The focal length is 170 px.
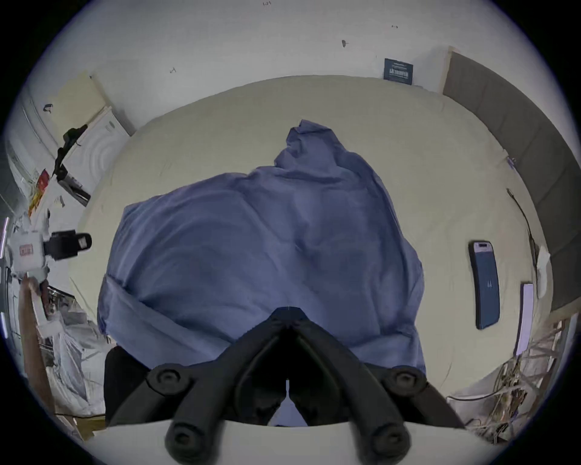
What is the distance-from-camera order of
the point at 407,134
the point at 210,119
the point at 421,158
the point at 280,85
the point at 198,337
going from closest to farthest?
the point at 198,337 < the point at 421,158 < the point at 407,134 < the point at 210,119 < the point at 280,85

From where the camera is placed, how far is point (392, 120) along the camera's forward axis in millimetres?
336

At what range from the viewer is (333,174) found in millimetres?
265

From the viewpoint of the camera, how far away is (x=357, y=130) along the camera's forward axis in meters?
0.325

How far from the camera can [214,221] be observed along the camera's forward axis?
27.0cm

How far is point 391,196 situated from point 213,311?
31.7 cm

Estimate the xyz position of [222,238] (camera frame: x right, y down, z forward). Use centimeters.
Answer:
(-10.6, 0.9, 25.5)

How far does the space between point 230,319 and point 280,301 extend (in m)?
0.070

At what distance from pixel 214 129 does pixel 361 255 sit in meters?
0.516

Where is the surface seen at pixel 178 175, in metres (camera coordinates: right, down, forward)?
(-0.278, -0.142, 0.350)

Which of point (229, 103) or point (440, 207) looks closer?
point (440, 207)

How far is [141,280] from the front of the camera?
239 mm

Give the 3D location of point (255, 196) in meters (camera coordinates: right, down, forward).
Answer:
(-0.058, -0.059, 0.272)

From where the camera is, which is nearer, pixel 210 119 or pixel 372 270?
pixel 372 270

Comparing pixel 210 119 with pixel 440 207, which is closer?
pixel 440 207

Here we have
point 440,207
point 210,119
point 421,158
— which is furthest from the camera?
point 210,119

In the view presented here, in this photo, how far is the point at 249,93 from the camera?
56.2 cm

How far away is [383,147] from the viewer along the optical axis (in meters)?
0.292

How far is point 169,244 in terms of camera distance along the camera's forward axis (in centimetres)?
25.8

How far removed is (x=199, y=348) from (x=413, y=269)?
305mm

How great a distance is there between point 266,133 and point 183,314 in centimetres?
40.2

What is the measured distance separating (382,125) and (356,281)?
375 mm

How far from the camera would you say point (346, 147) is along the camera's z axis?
303 mm
